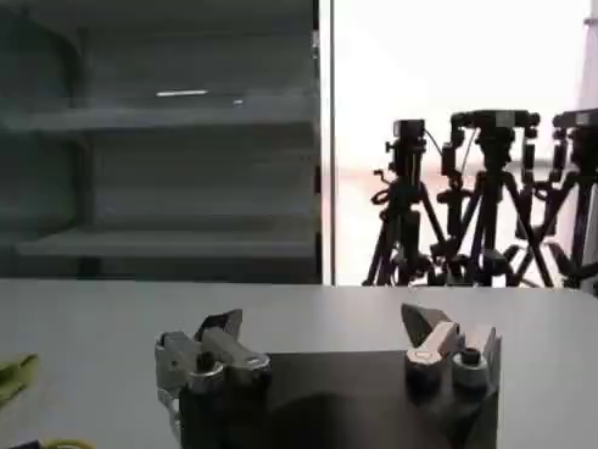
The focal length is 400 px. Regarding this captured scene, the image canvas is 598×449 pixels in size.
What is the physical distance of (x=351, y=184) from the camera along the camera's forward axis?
152.6cm

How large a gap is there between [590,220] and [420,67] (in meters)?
0.781

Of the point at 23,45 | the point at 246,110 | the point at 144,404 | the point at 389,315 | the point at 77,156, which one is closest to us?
the point at 144,404

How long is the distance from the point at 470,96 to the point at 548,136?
32.8cm

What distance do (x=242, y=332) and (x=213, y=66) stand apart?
119.9 cm

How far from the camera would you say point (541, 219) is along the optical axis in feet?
4.363

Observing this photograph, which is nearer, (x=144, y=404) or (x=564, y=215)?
(x=144, y=404)

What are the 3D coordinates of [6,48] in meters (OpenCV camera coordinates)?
(-0.850, -0.511, 1.208)

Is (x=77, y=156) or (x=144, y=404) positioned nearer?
(x=144, y=404)

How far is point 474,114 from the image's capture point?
1113mm

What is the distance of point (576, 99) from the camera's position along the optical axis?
146.8cm

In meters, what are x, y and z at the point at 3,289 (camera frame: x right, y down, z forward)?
(-0.470, 0.104, 0.653)

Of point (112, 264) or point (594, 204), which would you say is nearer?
point (594, 204)

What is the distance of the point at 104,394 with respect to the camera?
0.369m

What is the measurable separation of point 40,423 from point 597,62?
1867mm

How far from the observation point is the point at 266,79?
56.03 inches

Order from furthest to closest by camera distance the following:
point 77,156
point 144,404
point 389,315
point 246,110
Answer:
point 77,156 > point 246,110 > point 389,315 > point 144,404

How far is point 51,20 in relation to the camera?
4.326 ft

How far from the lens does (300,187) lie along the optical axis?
1.431 m

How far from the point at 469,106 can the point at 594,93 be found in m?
0.463

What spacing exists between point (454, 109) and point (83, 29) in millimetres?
1367

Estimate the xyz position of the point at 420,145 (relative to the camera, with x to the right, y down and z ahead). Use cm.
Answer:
(31.4, -20.2, 103.0)

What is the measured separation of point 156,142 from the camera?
57.96 inches
